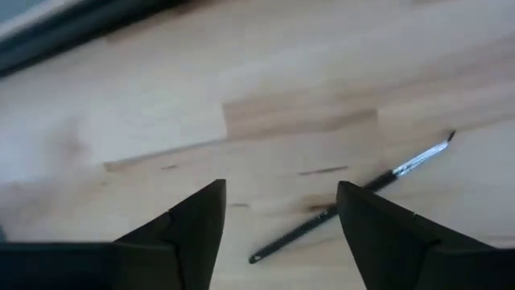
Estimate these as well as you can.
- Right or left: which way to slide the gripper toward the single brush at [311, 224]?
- Right
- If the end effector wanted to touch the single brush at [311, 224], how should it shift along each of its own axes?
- 2.3 cm to the right / 4.6 cm down / 3.9 cm forward
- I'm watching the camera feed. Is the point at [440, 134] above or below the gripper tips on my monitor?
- Above
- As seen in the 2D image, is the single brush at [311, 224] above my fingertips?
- No
